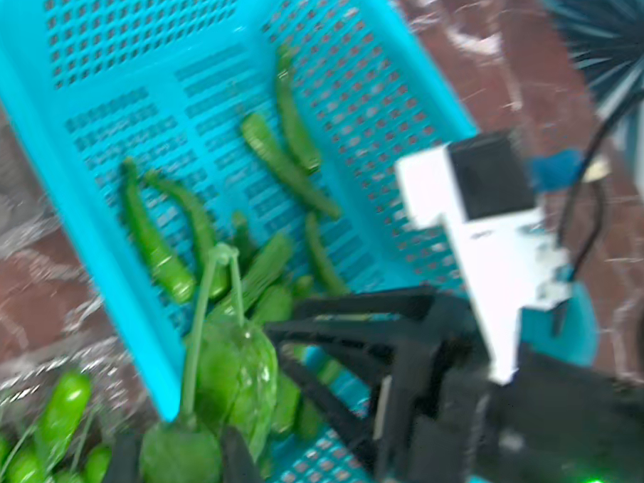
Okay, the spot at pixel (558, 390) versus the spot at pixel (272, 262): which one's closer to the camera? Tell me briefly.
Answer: I'd say the spot at pixel (558, 390).
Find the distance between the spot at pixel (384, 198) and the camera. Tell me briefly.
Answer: Close to 41.1 cm.
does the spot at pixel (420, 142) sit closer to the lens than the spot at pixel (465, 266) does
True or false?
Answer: False.
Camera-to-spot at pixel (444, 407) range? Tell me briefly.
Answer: It's roughly 22.0 cm from the lens.
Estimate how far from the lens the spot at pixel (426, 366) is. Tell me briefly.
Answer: Somewhere near 23.1 cm.
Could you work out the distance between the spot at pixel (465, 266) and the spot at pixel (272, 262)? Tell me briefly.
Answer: Approximately 16.0 cm.
